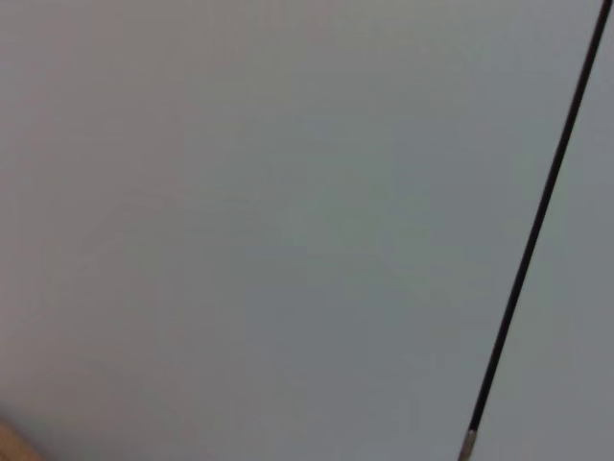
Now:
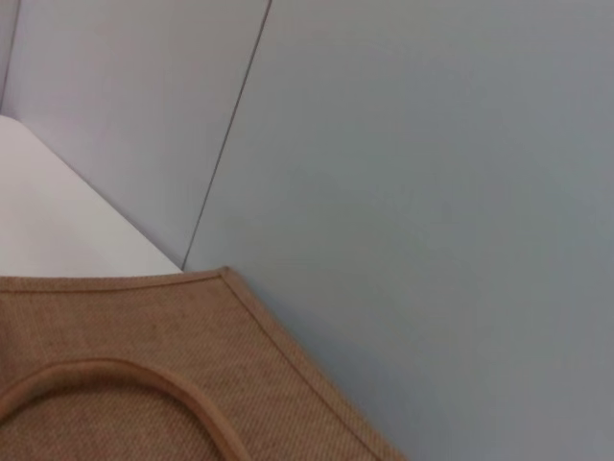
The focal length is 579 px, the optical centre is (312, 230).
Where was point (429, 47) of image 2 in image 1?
[126, 111]
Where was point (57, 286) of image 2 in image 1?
out of view
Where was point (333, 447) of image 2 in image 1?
out of view
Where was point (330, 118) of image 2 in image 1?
[45, 199]
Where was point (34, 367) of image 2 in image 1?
out of view
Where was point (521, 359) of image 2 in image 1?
[275, 414]
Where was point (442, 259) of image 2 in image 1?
[184, 327]
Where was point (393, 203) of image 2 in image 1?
[125, 277]
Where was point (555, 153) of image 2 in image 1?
[259, 196]
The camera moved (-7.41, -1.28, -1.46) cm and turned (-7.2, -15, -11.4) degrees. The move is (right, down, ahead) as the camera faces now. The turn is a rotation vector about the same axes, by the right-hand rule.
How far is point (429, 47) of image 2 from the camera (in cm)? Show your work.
Same point in image 1: (126, 111)
Lens distortion: small
With the camera's turn undone = (126, 111) rotated by (7.2, 15, 11.4) degrees = (313, 20)
Shift in x = 313 - 429 = -116 px
Pixels from centre = 313 - 312 = 1 px
Depth = (focal length · move right - pixels from centre · move ahead) / shift = (579 · (-7.41) - 1 · (-1.46)) / (-116) = (-4290.39 - (-1.46)) / (-116) = -4288.93 / (-116) = 37.0 cm
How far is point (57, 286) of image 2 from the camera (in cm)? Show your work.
Same point in image 1: out of view, so can't triangulate
Depth ≈ 42.5 cm
